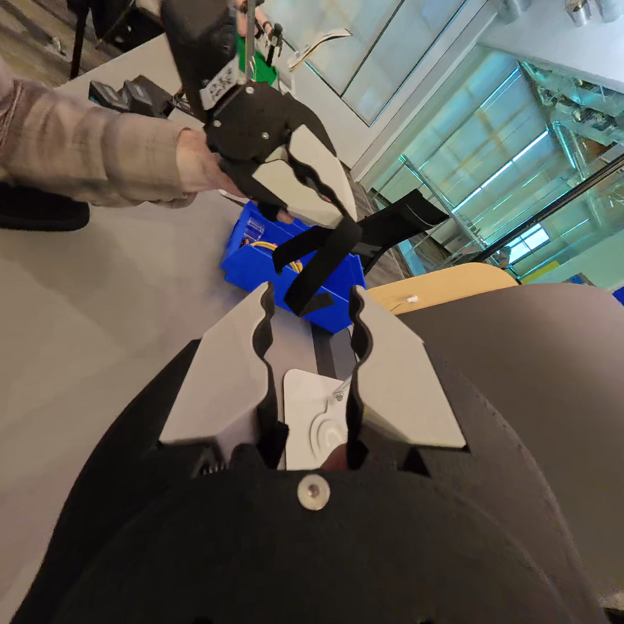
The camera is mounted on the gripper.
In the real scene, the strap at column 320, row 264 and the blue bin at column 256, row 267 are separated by 267 millimeters, point to point.
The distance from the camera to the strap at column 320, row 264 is 203 millimeters.
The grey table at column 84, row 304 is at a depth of 313 millimeters.
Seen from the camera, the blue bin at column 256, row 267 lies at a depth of 447 millimeters.
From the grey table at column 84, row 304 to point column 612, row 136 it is 5752 millimeters.
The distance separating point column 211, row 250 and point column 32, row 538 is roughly 419 millimeters.
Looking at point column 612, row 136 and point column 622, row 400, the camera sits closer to point column 622, row 400.
